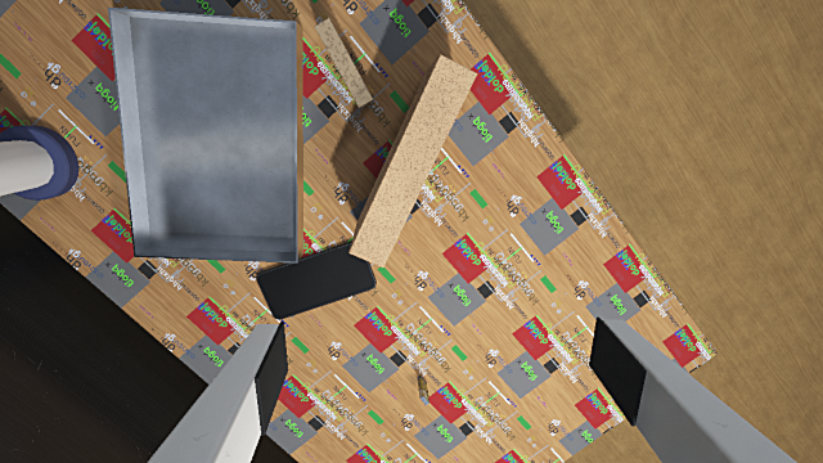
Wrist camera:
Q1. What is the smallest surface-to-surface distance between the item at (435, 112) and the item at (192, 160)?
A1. 0.071 m

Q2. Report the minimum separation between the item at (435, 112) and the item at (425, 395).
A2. 0.222 m

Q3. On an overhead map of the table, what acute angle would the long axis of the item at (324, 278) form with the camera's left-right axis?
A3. 18 degrees

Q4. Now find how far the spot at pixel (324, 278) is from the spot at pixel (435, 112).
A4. 0.285 m

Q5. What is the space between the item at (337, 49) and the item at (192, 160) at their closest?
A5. 0.021 m

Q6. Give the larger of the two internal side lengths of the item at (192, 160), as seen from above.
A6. 0.279 m

